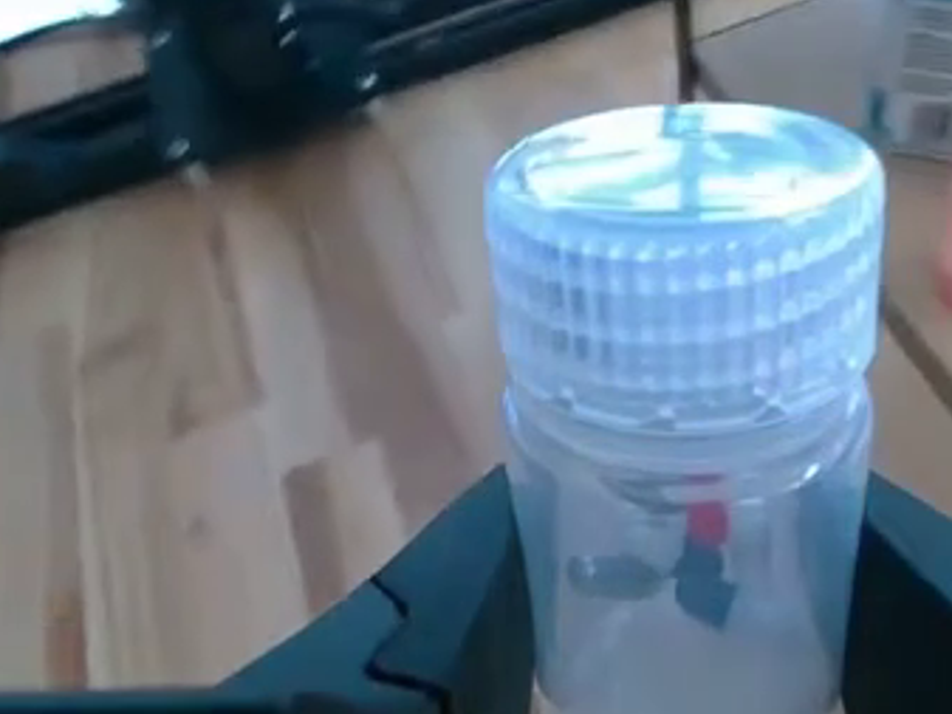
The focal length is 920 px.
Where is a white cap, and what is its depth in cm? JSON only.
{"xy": [687, 258], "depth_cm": 7.1}
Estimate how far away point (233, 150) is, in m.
0.497
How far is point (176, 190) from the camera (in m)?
0.498
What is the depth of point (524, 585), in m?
0.086
